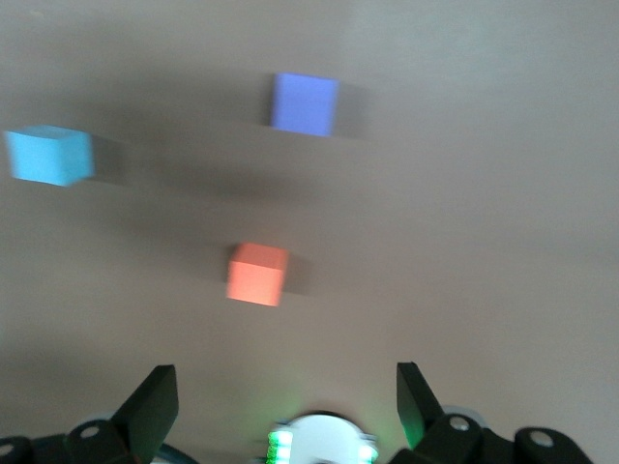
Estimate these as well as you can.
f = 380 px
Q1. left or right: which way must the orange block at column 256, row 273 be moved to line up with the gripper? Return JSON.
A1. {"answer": "right"}

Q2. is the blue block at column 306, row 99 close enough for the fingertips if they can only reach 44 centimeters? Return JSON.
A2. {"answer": true}

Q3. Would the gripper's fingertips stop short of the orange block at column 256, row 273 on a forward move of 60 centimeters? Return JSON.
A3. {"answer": false}

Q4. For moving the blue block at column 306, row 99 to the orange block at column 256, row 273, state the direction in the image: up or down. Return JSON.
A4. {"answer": "down"}

